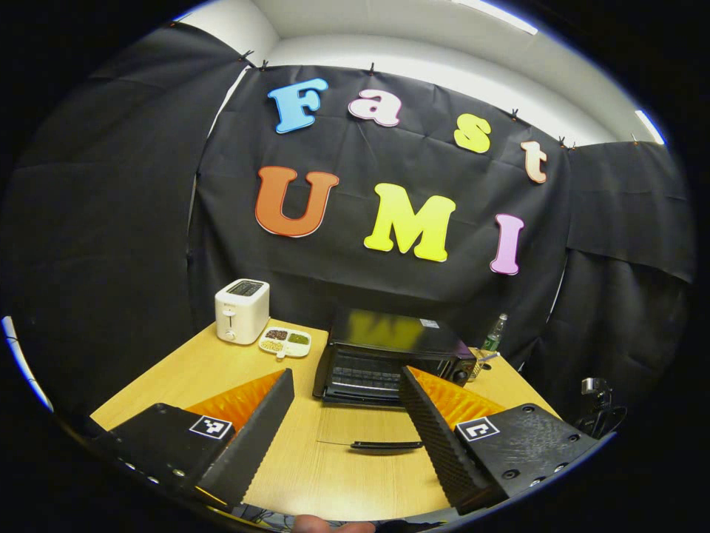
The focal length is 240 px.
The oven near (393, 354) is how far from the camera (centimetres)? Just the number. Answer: 39
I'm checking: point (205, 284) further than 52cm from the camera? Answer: yes
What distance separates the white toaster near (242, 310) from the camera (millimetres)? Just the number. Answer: 537
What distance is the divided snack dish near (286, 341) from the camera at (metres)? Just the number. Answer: 0.62
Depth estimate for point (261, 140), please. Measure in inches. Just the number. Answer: 29
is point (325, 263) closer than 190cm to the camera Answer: yes
